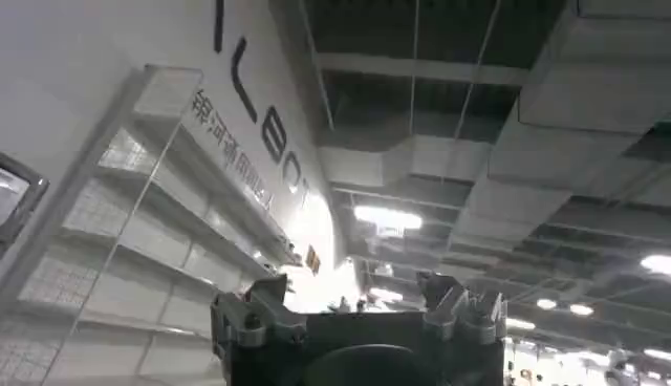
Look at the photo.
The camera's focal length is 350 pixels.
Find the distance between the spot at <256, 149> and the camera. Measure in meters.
3.20 meters

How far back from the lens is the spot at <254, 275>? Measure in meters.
3.44 meters

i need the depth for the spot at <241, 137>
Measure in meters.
2.92 meters

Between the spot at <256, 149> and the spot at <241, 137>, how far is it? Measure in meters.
0.29 meters

